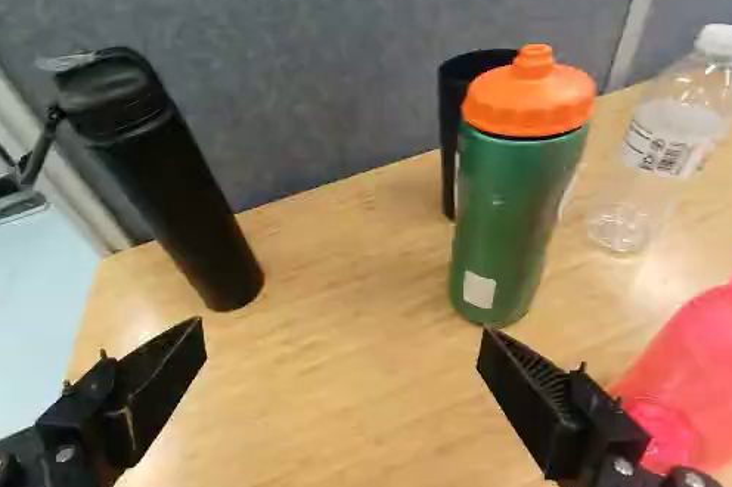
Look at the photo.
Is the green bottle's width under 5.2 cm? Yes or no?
No.

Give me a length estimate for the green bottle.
20.8 cm.

